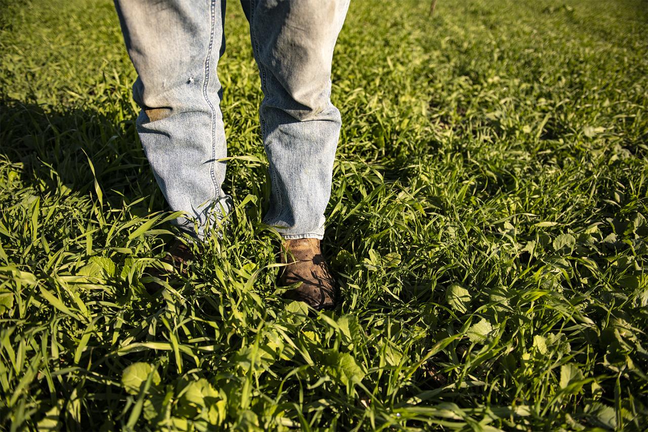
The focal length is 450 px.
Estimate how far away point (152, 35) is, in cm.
79.8
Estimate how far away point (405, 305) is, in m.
1.003
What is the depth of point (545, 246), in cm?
117.0
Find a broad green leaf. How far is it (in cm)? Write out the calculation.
Pixel: (342, 367)
Edges: (324, 353), (361, 380)
Size in the image = sqrt((361 - 324)^2 + (380 - 353)^2) = 46 px
Actual size: about 8.5 cm
Depth = focal length * actual size / size in the image = 450 * 8.5 / 46 = 83.2 cm
